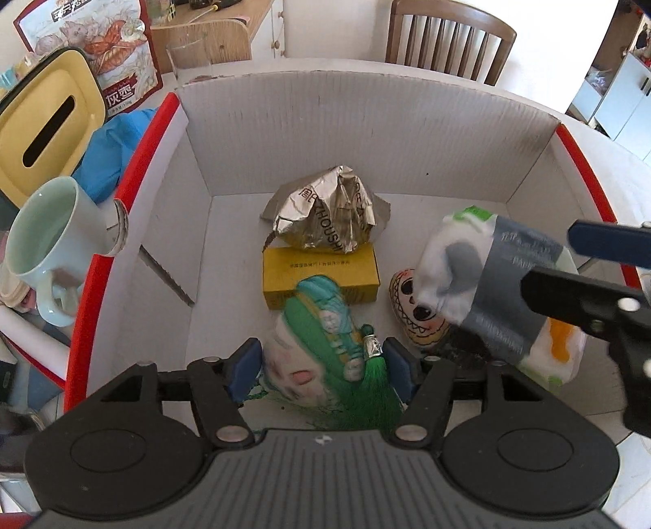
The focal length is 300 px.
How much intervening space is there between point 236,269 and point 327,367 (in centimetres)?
11.6

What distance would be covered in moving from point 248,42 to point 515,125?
39.1 cm

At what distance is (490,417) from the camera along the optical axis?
5.9 cm

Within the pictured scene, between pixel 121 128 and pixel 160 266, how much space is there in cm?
18.6

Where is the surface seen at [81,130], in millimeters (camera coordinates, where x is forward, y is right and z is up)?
(238, -277, 162)

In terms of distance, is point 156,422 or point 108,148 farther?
point 108,148

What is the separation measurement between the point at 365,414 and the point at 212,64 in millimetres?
477

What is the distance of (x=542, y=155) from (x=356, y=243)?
0.570ft

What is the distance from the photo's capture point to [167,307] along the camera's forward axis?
16.1cm

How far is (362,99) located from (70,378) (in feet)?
0.685

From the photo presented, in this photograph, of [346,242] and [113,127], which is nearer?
[346,242]

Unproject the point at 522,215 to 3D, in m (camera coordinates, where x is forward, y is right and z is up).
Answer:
(0.224, 0.176, 0.049)

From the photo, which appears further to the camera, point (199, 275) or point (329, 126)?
point (199, 275)

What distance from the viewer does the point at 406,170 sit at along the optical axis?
0.223 m

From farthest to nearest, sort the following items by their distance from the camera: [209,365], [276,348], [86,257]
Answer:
[86,257]
[276,348]
[209,365]

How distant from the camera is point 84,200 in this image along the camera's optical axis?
0.162m

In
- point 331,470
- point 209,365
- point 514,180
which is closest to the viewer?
point 331,470

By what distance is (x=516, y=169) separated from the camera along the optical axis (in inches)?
8.14

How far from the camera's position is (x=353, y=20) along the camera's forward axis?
2.454 ft

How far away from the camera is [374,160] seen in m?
0.215

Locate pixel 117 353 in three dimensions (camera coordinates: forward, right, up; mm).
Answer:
(104, -86, -35)

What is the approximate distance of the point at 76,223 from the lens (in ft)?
0.493

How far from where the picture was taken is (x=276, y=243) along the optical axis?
18.8 centimetres
